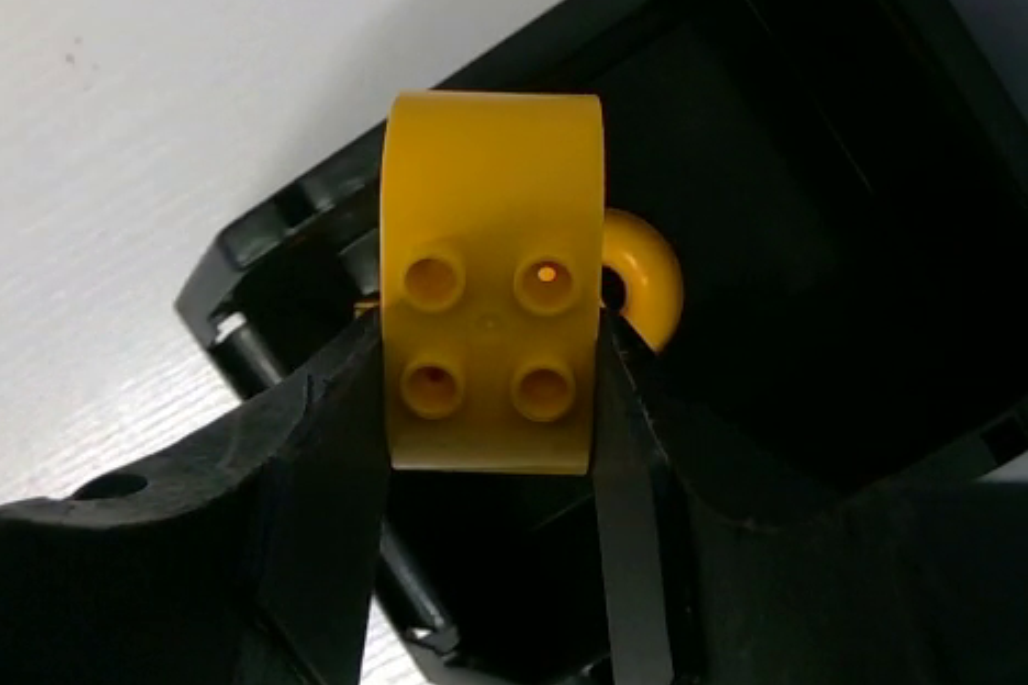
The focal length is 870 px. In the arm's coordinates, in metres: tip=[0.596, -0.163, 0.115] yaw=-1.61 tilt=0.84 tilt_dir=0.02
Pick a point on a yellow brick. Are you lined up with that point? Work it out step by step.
Yellow brick: pixel (488, 251)
Spot straight below the gripper: (492, 331)
Gap right in the picture ≈ 0.002 m
Gap up in the picture ≈ 0.015 m
Picture right, in the arm's axes = (cos(yaw), sin(yaw)) = (cos(-1.61), sin(-1.61)) = (-0.039, -0.999)
Picture up, in the arm's axes = (-sin(yaw), cos(yaw)) = (0.999, -0.039)
Move = gap right × picture right + gap up × picture up = 0.002 × (-0.039, -0.999) + 0.015 × (0.999, -0.039) = (0.015, -0.003) m
New position = tip + move = (0.596, -0.163) + (0.015, -0.003) = (0.611, -0.166) m
Length of the move = √(0.015² + (-0.003)²) = 0.015 m
Lined up (within 0.02 m)? 0.015 < 0.02, so yes
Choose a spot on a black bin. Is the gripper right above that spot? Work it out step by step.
Black bin: pixel (857, 143)
Spot straight below the gripper: (492, 331)
Gap right in the picture ≈ 0.088 m
Gap up in the picture ≈ 0.036 m
Picture right, in the arm's axes = (cos(yaw), sin(yaw)) = (cos(-1.61), sin(-1.61)) = (-0.039, -0.999)
Picture up, in the arm's axes = (-sin(yaw), cos(yaw)) = (0.999, -0.039)
Move = gap right × picture right + gap up × picture up = 0.088 × (-0.039, -0.999) + 0.036 × (0.999, -0.039) = (0.033, -0.089) m
New position = tip + move = (0.596, -0.163) + (0.033, -0.089) = (0.629, -0.252) m
Length of the move = √(0.033² + (-0.089)²) = 0.095 m
Lined up (within 0.02 m)? 0.095 ≥ 0.02, so no
